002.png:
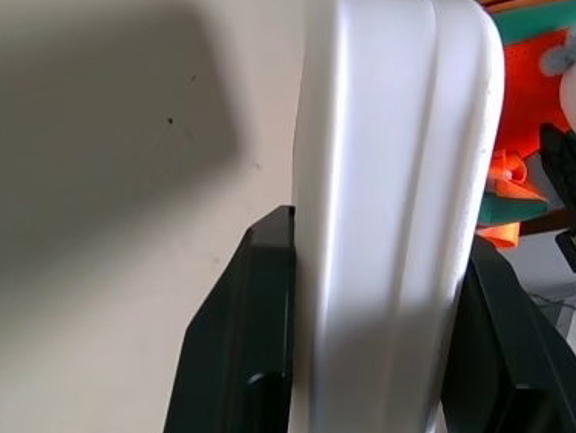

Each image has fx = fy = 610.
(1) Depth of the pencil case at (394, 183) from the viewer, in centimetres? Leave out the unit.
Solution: 9.2
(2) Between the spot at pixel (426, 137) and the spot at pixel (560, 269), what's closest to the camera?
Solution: spot at pixel (426, 137)
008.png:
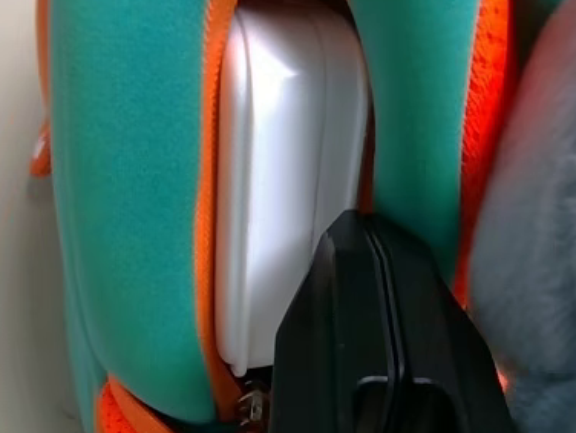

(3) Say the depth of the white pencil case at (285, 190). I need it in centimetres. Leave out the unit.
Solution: 12.0
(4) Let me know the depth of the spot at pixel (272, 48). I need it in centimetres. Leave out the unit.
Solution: 11.0
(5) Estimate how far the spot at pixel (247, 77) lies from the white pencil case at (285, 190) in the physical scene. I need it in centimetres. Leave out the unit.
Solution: 2.4
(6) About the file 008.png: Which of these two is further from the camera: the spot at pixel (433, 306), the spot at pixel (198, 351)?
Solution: spot at pixel (198, 351)
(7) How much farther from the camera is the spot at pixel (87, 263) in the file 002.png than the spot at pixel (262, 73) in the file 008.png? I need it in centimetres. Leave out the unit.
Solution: 12.5
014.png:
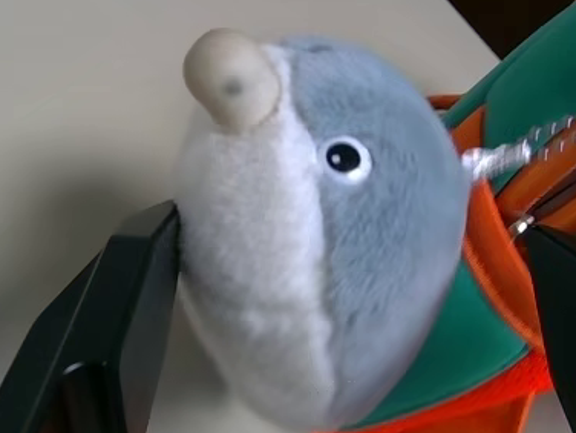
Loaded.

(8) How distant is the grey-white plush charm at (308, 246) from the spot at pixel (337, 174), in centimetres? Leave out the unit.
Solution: 1.4
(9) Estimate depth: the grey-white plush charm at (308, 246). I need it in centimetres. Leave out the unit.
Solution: 11.0
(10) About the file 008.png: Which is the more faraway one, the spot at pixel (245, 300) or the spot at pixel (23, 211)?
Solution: spot at pixel (23, 211)
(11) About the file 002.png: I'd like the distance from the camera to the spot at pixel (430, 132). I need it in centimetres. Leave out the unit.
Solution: 8.9
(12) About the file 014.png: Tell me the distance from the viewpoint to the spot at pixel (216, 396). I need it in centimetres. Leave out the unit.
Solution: 21.7
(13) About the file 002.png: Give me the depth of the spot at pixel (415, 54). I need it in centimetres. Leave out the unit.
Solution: 8.5
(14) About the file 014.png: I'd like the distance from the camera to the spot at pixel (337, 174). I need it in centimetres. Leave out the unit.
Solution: 11.1
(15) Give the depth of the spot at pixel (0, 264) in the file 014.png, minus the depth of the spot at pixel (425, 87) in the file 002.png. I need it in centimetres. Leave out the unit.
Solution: 10.9
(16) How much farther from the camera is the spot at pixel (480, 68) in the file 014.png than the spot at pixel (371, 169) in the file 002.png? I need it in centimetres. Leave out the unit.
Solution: 44.6
